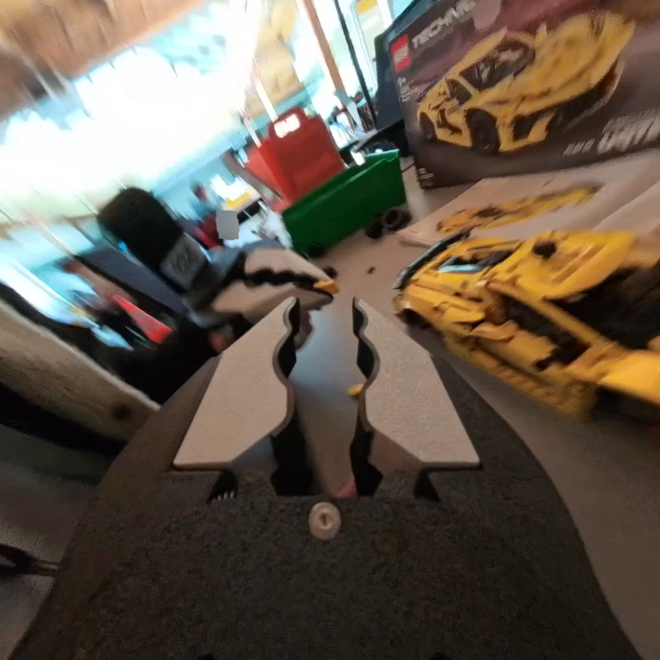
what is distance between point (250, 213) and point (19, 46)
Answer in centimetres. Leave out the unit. 352.8
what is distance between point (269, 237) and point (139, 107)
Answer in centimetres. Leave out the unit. 524.8
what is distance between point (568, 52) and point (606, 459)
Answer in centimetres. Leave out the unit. 46.3
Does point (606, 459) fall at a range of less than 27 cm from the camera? yes
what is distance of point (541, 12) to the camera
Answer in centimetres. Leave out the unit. 33.1
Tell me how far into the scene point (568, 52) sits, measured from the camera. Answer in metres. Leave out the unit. 0.332
